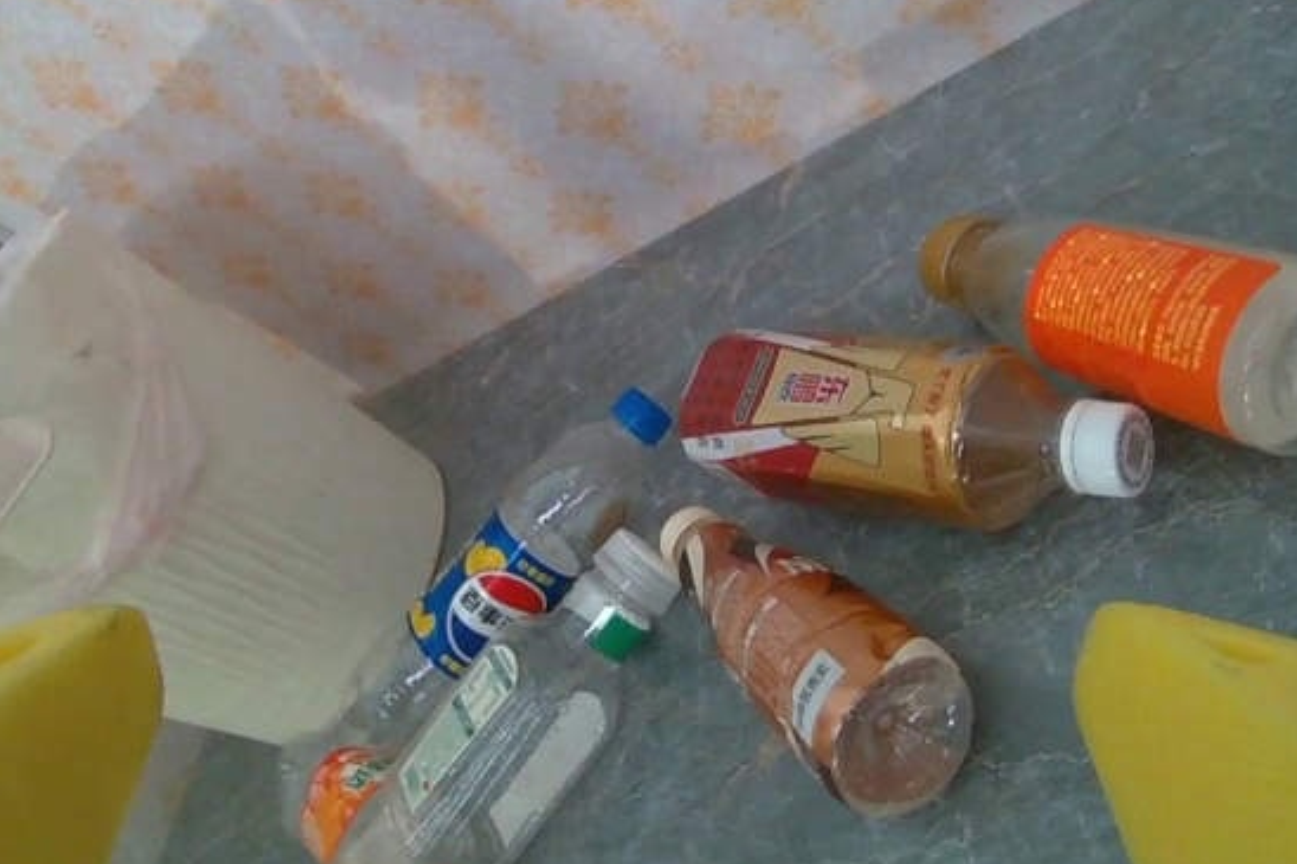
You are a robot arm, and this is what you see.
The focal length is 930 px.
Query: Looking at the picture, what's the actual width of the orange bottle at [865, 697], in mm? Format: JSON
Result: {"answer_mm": 53}
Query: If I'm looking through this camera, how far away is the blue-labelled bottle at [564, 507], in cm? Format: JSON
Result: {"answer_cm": 47.2}
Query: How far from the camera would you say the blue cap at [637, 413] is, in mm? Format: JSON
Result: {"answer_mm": 477}
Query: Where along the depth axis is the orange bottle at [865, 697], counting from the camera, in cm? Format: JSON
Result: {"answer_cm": 27.8}
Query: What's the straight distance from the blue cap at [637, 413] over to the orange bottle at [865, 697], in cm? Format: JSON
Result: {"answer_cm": 21.7}
